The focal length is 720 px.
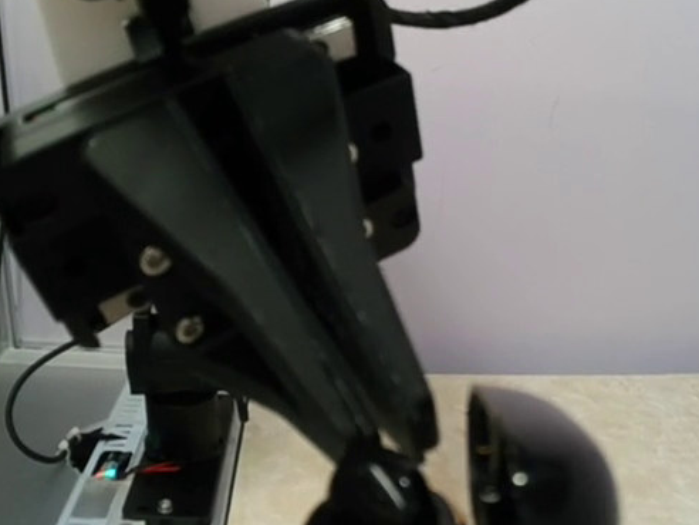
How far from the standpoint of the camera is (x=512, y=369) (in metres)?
0.858

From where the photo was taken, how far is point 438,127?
76.1 cm

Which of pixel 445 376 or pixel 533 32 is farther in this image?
pixel 445 376

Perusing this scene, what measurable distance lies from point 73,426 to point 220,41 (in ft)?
1.936

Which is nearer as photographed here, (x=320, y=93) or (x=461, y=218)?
(x=320, y=93)

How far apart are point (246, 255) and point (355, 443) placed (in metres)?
0.036

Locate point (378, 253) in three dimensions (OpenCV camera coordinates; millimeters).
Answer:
(8, -2, 192)

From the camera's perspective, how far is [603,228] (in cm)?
80.4

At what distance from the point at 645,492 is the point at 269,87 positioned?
57.5 cm

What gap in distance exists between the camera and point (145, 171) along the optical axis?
0.129 metres

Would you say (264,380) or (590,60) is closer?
(264,380)

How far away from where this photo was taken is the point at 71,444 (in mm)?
615

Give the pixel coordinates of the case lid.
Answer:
(549, 494)

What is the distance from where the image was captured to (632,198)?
794 mm

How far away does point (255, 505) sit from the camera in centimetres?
56.5

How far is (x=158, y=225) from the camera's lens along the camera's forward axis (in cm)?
12.4

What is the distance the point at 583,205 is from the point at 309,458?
0.416m

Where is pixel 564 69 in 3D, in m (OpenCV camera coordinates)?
(0.230, -0.207, 0.744)
